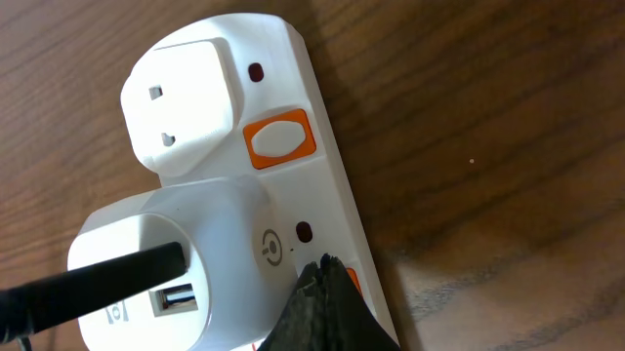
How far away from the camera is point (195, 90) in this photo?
0.352 feet

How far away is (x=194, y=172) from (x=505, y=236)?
10.7 cm

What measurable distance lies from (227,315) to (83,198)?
14.8cm

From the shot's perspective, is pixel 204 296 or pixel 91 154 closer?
pixel 204 296

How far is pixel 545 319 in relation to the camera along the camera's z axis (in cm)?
9.9

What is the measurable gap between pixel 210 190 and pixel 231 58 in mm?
49

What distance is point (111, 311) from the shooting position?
85mm

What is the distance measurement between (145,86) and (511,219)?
0.135m

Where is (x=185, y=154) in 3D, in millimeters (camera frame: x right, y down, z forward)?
(-44, -7, 112)

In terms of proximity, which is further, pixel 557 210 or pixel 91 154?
pixel 91 154

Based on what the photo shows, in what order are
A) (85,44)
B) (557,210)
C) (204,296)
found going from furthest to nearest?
(85,44) > (557,210) > (204,296)

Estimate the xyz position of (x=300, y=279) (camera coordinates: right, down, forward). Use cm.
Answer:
(-0.2, 2.8, 8.3)

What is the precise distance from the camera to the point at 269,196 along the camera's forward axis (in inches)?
3.50

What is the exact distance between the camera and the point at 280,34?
0.346ft

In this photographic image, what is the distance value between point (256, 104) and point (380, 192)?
5.4cm

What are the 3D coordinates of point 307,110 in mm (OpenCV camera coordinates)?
(-1, -21, 105)

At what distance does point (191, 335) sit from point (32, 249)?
0.186 metres

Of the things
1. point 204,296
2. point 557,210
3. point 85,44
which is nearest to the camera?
point 204,296

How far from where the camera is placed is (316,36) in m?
0.121

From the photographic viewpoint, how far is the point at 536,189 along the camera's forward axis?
98 millimetres

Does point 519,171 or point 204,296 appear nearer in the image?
point 204,296

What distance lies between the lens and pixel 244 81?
0.105 meters

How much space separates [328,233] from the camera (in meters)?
0.102
